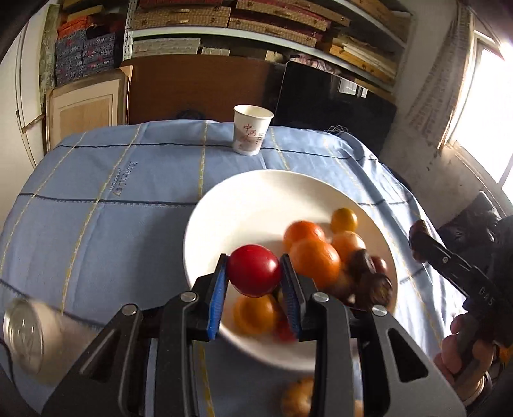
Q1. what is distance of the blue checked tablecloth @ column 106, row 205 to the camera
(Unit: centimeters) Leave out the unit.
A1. 21.6

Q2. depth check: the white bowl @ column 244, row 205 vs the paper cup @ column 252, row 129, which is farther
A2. paper cup

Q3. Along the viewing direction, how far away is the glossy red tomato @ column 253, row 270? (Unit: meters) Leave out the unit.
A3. 0.103

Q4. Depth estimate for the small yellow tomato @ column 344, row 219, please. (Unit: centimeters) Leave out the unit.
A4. 23.8

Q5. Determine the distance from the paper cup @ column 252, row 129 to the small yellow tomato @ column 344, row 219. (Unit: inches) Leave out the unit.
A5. 8.4

